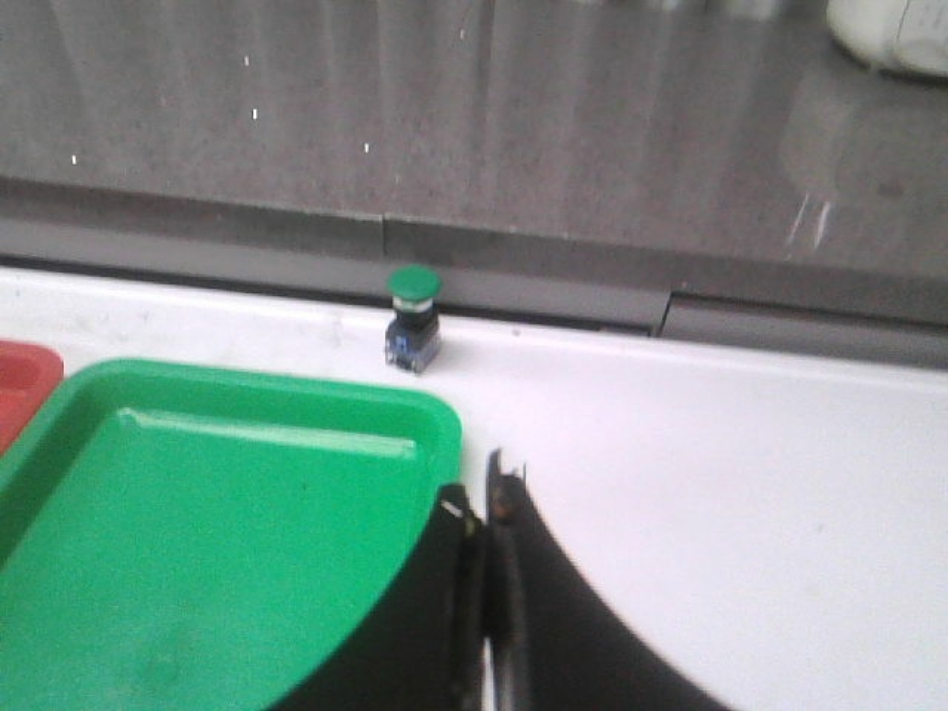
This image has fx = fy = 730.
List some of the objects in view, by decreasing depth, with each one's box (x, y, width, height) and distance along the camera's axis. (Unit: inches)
small jar with green lid: [385, 265, 56, 108], 20.9 in
green plastic tray: [0, 360, 461, 351], 16.8 in

